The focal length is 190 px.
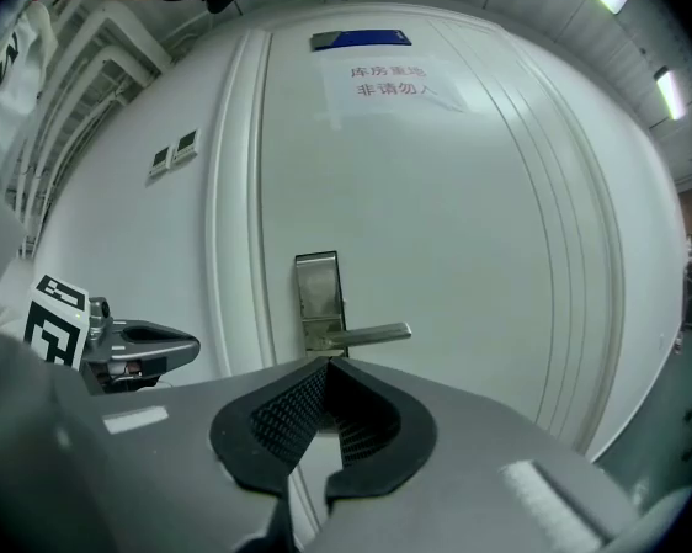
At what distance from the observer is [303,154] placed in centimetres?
29.4

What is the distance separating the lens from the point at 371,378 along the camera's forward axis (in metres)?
0.083

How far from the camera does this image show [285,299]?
29.2cm

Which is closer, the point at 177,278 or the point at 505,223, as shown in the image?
the point at 505,223

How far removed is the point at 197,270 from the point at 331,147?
349mm

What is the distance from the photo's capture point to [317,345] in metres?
0.277

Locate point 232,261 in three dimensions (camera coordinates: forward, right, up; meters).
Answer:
(0.290, -0.198, 0.025)

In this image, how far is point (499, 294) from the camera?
0.885 ft

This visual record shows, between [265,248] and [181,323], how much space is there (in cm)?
26.1

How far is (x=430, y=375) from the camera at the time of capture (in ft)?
0.902

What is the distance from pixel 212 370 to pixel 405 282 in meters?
0.404

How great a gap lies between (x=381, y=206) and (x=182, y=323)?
455 millimetres

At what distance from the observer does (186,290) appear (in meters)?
0.308

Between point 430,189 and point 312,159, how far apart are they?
0.210m

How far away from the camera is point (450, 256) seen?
0.908 feet

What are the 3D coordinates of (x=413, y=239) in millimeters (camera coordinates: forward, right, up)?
(281, 105, 57)

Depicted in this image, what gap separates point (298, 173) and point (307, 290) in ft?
0.671

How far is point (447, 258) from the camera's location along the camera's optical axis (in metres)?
0.277

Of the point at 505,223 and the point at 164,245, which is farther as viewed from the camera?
the point at 164,245

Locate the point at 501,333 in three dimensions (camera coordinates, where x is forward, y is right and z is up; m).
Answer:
(0.268, 0.272, -0.099)
